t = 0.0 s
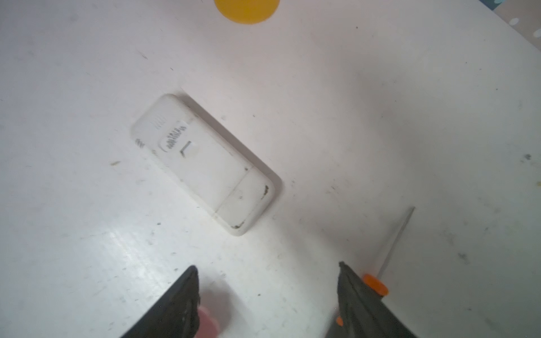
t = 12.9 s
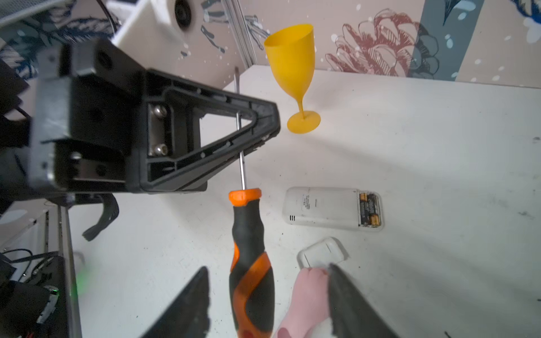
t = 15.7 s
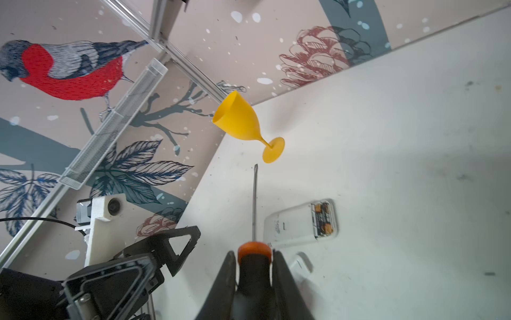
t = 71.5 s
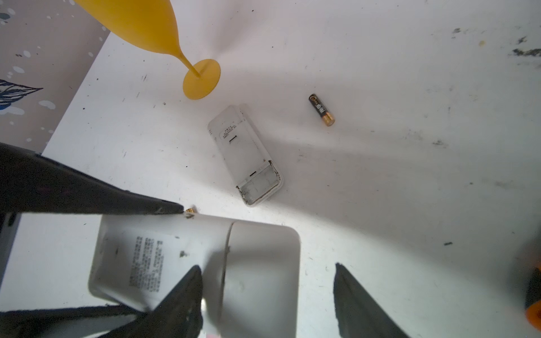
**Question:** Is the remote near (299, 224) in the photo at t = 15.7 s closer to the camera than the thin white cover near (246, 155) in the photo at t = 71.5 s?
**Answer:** No

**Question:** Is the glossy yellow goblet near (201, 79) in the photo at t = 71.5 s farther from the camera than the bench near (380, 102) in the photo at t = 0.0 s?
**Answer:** Yes

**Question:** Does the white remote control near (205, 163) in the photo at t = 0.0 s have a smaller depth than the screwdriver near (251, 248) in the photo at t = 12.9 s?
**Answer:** No

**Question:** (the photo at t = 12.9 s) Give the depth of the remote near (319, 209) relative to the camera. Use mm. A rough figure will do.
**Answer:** Approximately 270 mm

